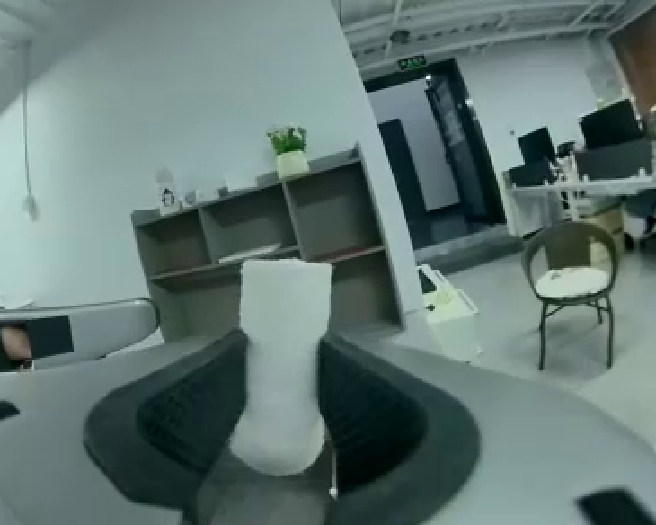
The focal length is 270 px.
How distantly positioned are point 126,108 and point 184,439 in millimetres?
1376

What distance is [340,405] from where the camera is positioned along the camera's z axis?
0.341 ft

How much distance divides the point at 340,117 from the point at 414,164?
126.72 inches

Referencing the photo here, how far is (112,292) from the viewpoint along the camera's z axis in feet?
3.490

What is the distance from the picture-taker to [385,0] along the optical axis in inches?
67.55

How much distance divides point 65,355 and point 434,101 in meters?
4.331

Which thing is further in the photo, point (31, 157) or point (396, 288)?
point (31, 157)

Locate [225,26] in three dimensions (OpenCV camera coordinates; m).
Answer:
(-0.391, -0.947, 0.785)

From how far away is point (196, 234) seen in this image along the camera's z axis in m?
0.967

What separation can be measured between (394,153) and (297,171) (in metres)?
3.326

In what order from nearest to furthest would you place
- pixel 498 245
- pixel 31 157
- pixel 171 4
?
pixel 171 4
pixel 31 157
pixel 498 245

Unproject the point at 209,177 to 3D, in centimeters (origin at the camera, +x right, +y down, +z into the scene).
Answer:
(-44.3, -31.2, 91.8)

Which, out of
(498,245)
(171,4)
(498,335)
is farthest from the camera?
(498,245)

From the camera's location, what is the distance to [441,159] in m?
3.649

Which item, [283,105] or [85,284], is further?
[85,284]

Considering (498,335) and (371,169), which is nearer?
(371,169)

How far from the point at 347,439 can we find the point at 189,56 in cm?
128.5

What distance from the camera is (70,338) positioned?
0.103 m

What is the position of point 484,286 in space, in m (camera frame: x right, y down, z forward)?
(1.496, 0.272, 2.545)

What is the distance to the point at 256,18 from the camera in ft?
2.545

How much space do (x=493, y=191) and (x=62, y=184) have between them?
4.308 metres

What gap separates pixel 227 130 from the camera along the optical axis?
0.878 meters

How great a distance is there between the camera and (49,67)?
842 mm
